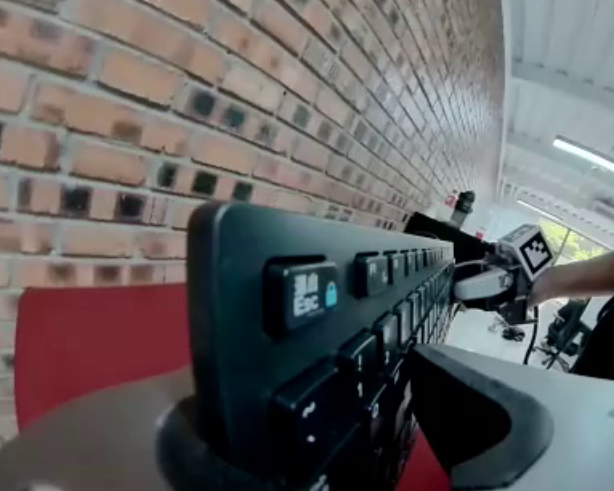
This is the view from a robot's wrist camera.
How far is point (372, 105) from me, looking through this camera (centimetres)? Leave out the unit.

57.1

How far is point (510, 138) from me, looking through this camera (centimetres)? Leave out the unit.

266.1

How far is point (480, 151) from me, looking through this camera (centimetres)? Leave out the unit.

172.4

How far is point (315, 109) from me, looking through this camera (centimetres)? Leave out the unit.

47.2

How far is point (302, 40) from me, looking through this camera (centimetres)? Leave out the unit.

36.6

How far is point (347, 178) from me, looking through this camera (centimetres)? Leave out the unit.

66.0

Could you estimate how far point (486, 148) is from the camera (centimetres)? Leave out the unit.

188.4

